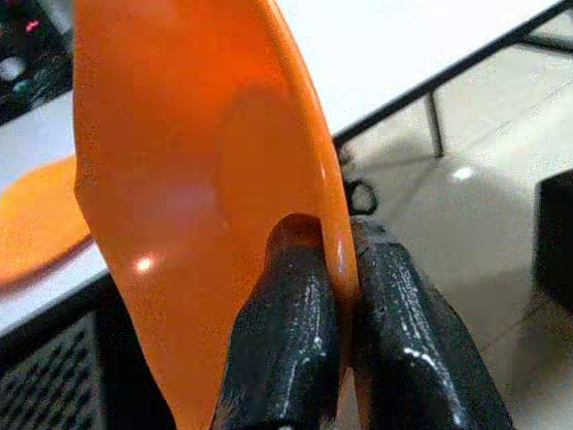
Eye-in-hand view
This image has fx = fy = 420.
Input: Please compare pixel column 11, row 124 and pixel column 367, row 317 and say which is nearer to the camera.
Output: Pixel column 367, row 317
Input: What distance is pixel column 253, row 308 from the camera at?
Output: 6.5 centimeters
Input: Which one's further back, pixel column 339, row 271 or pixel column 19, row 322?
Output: Pixel column 19, row 322
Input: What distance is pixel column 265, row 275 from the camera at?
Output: 7.1 centimeters
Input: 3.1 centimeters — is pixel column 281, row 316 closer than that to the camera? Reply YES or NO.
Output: NO
